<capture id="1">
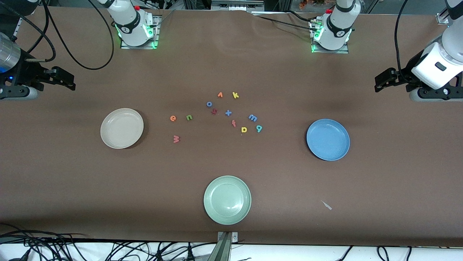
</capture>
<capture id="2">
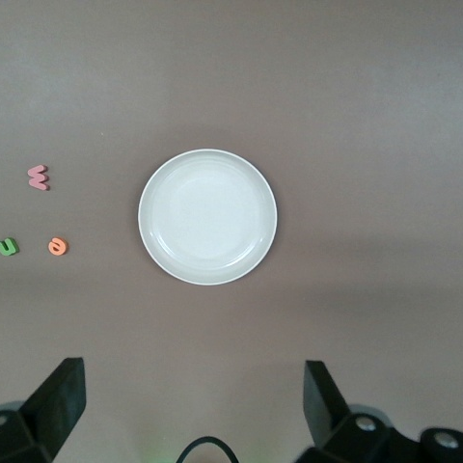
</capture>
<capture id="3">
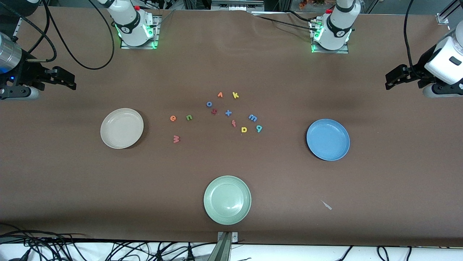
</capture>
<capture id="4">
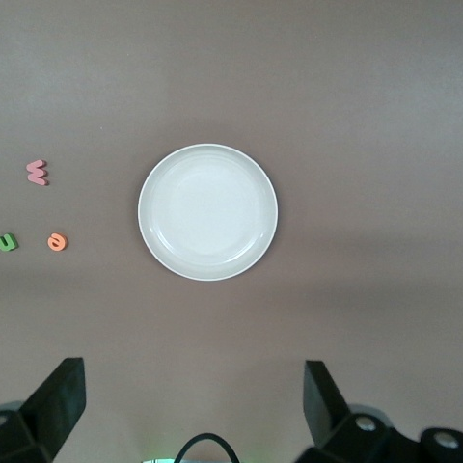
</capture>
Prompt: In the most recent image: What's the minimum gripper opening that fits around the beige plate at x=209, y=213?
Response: 200 mm.

